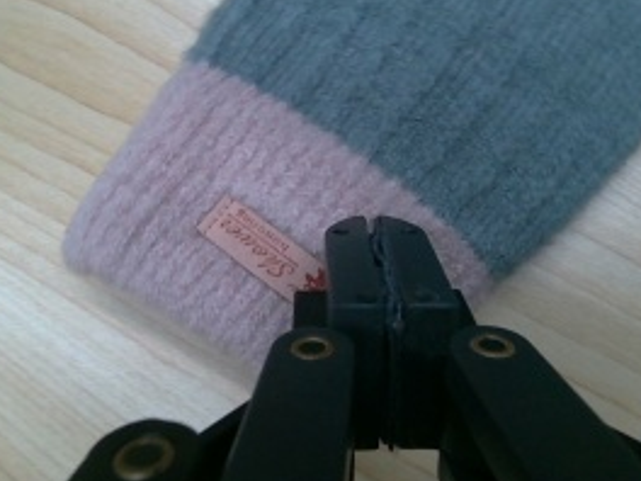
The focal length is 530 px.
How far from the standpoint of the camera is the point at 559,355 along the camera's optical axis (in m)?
0.119

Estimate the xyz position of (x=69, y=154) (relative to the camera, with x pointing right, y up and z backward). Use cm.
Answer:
(-6.3, 2.2, -13.2)

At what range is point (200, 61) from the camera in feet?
0.427

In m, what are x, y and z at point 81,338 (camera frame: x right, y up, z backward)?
(-0.057, -0.023, -0.126)

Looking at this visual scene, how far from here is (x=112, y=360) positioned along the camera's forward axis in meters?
0.125

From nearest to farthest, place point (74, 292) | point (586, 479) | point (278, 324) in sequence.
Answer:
point (586, 479), point (278, 324), point (74, 292)

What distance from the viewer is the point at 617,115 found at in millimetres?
121

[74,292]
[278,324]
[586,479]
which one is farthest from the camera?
[74,292]

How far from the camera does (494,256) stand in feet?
0.390

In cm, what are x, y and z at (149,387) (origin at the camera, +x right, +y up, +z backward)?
(-4.0, -3.4, -12.4)

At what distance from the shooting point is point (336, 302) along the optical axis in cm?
7.6

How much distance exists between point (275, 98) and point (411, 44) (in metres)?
0.035

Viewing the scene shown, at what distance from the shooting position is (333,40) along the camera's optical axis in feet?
0.413

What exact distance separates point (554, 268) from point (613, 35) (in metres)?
0.057

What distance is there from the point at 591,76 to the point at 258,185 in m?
0.082

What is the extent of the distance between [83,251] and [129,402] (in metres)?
0.037

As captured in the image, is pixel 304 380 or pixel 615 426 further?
pixel 615 426

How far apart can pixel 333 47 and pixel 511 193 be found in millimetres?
54

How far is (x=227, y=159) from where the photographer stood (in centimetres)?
12.5

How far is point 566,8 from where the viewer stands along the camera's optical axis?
12.3 cm

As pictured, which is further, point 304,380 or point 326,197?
point 326,197

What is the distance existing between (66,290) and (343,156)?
0.242ft
